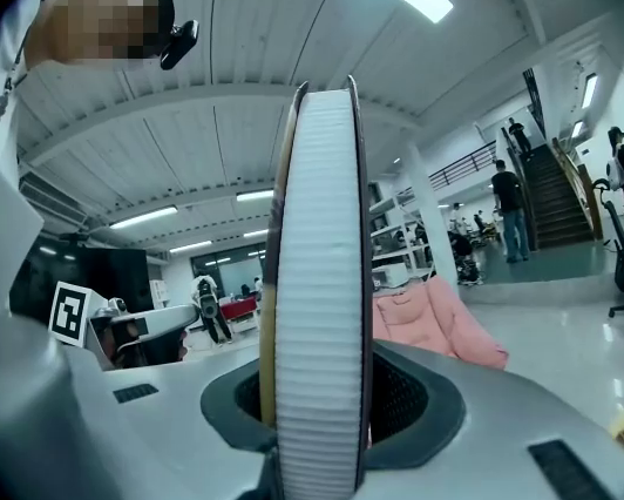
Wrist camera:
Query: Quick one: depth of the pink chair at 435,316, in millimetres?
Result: approximately 931 mm
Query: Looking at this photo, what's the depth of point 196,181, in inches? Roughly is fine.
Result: approximately 96 in
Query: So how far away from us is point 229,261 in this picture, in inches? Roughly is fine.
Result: approximately 213 in
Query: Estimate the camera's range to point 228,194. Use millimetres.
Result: approximately 2875 mm
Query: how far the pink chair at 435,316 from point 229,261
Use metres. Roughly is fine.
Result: approximately 5.63 m
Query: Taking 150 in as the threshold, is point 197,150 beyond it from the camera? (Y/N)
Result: N
